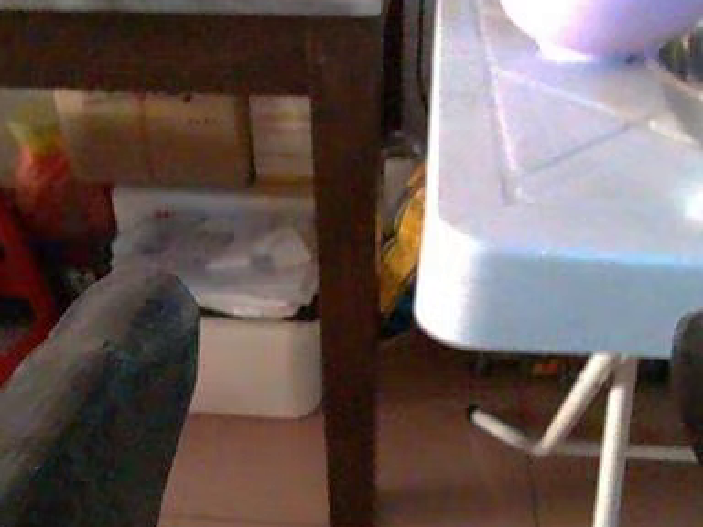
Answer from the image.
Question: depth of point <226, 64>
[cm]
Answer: 65.2 centimeters

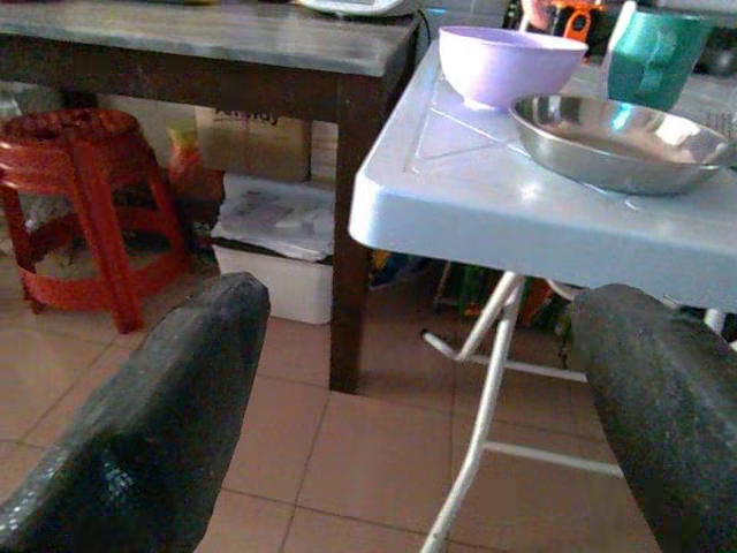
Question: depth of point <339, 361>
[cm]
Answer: 99.9 centimeters

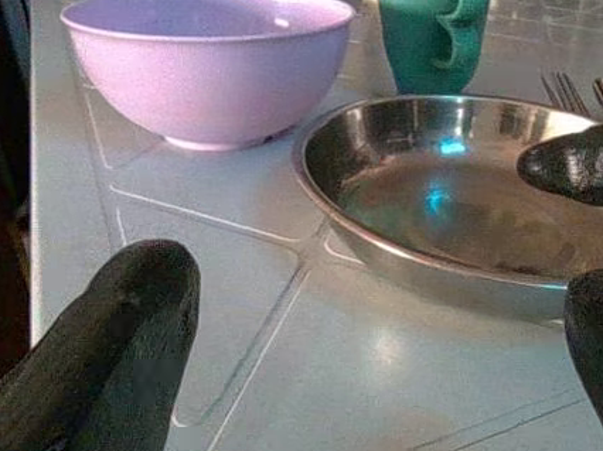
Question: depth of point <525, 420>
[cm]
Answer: 15.3 centimeters

